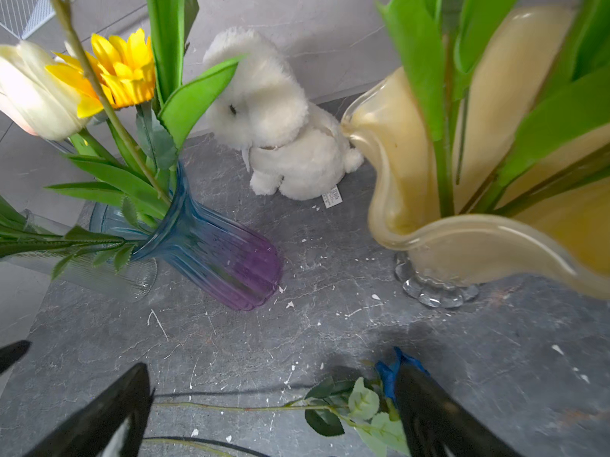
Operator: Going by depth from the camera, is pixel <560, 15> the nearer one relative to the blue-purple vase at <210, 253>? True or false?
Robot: true
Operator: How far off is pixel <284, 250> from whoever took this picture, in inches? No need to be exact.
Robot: roughly 15in
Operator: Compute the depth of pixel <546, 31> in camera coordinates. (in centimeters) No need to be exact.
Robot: roughly 13cm
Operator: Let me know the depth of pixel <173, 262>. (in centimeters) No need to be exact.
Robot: roughly 23cm
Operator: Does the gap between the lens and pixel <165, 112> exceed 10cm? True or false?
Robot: true
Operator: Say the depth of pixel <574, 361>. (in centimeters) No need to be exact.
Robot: roughly 26cm
